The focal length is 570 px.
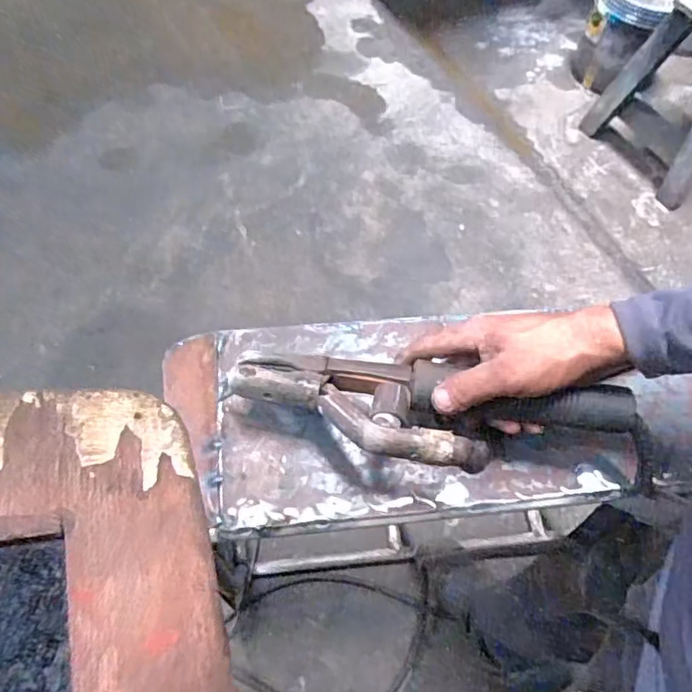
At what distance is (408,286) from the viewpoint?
1.542 m

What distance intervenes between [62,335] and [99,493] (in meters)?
1.334

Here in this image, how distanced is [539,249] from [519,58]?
0.896 metres

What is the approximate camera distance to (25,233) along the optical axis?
1.506 metres

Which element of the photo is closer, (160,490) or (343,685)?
(160,490)

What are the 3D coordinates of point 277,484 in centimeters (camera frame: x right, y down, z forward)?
(-5.9, 12.0, 49.2)

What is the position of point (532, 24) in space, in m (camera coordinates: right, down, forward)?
(0.716, -1.231, 2.180)

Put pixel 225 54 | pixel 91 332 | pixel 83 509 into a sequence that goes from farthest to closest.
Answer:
pixel 225 54 → pixel 91 332 → pixel 83 509

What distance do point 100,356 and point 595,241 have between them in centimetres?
140.3

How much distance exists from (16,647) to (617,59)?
7.244 ft

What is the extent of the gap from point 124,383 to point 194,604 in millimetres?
1227

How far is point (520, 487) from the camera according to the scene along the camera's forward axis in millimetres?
509

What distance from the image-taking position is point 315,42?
2.021 metres

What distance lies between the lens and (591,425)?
17.65 inches

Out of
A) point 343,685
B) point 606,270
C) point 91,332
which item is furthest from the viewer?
point 606,270

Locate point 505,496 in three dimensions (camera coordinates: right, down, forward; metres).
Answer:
(0.141, 0.133, 0.503)

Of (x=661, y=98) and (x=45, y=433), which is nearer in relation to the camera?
(x=45, y=433)

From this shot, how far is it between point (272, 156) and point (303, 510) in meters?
1.423

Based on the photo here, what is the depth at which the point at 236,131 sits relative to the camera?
175.5cm

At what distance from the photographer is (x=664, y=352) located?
15.42 inches

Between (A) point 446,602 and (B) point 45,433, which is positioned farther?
(A) point 446,602

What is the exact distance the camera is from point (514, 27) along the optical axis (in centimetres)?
215.5

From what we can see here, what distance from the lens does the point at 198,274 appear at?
1.516 metres
